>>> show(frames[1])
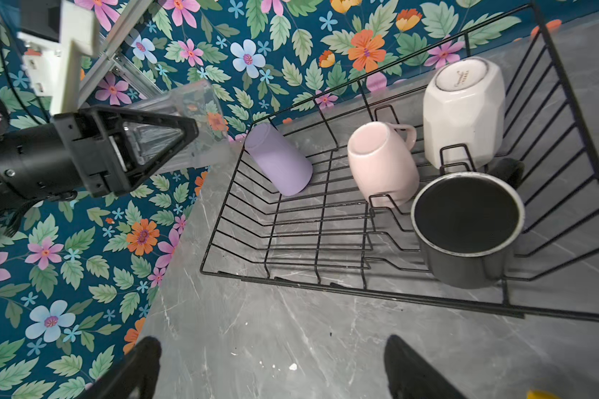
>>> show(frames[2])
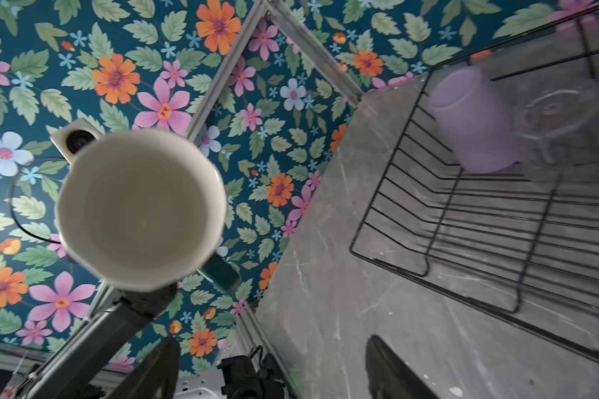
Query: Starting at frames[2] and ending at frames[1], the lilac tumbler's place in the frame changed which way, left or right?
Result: Left
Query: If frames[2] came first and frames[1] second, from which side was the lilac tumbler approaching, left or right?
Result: Right
